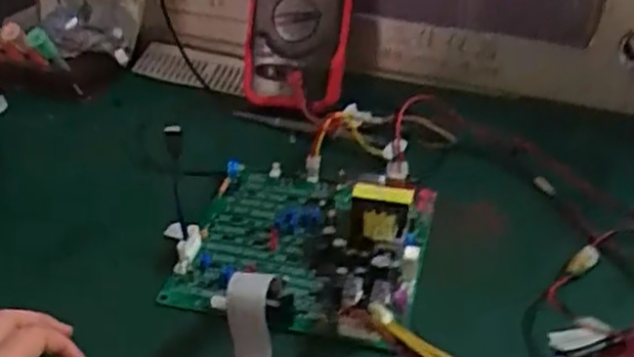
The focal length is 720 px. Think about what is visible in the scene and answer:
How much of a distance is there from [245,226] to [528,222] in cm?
26.0

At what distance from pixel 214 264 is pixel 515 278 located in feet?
0.947

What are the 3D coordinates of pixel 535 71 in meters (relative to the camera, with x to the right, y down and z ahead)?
(0.210, -0.101, 0.736)

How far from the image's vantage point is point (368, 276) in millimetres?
500

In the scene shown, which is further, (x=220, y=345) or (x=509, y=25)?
(x=509, y=25)

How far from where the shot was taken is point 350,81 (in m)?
0.779

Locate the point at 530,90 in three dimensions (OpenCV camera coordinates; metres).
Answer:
(0.208, -0.084, 0.741)

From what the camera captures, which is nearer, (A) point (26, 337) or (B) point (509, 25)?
(A) point (26, 337)

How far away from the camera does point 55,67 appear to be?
73.3cm

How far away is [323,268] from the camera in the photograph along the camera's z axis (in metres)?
0.536

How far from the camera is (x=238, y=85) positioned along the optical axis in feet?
2.570

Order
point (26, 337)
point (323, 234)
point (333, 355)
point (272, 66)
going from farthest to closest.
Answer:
point (272, 66)
point (323, 234)
point (333, 355)
point (26, 337)

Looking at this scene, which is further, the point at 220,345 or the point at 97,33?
the point at 97,33

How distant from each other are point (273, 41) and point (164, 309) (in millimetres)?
311

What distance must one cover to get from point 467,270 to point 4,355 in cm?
42.9

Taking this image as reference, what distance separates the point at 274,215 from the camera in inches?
23.21

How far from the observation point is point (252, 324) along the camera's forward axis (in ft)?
1.473

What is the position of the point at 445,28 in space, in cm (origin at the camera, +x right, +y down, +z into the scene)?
(12.5, -14.6, 74.3)

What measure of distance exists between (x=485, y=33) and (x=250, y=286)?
0.407 metres

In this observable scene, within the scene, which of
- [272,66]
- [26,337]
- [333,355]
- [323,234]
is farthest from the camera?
[272,66]

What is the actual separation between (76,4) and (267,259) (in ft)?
1.449

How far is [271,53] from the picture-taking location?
716 mm

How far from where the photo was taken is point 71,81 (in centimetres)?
74.6
